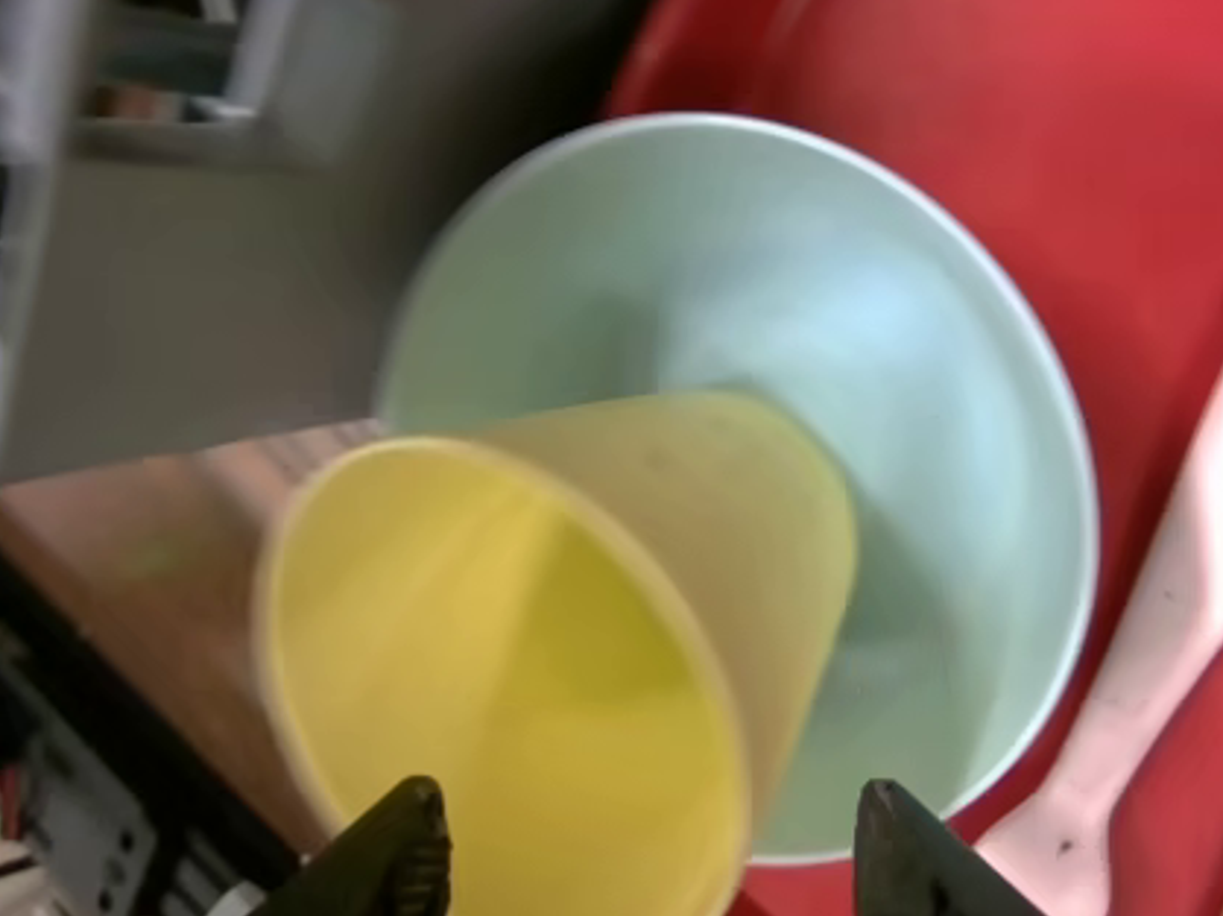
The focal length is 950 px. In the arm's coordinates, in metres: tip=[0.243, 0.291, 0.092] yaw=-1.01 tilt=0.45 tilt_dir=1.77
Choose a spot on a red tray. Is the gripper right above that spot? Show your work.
Red tray: at (1189, 115)
Spot straight below the gripper: (755, 680)
Offset right in the picture ≈ 0.045 m
Offset up in the picture ≈ 0.073 m
Picture right, in the arm's axes = (cos(yaw), sin(yaw)) = (cos(-1.01), sin(-1.01)) = (0.532, -0.847)
Picture up, in the arm's axes = (-sin(yaw), cos(yaw)) = (0.847, 0.532)
Move = offset right · picture right + offset up · picture up = 0.045 · (0.532, -0.847) + 0.073 · (0.847, 0.532) = (0.086, 0.001) m
Target = tip + move = (0.243, 0.291) + (0.086, 0.001) = (0.329, 0.292) m
Distance to move = √(0.086² + 0.001²) = 0.086 m
Lined up (within 0.02 m)? 0.086 ≥ 0.02, so no
